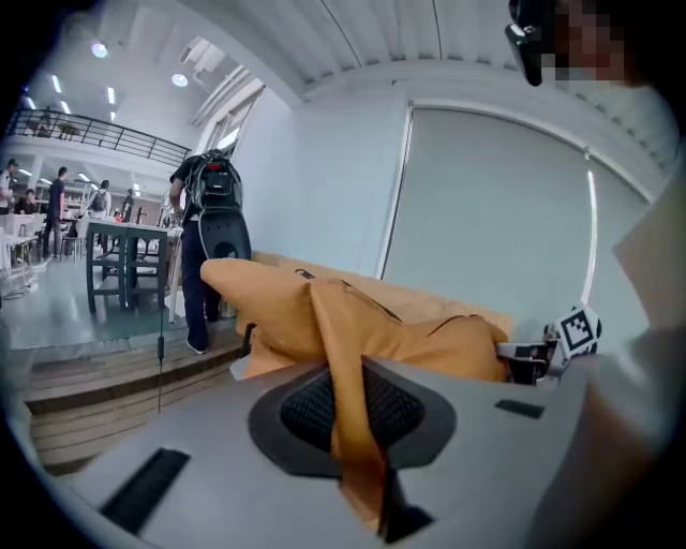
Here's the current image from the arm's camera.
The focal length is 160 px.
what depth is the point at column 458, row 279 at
roughly 36.7 in
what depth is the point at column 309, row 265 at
roughly 43.3 in
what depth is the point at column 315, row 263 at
roughly 44.1 in
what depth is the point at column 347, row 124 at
roughly 39.9 in
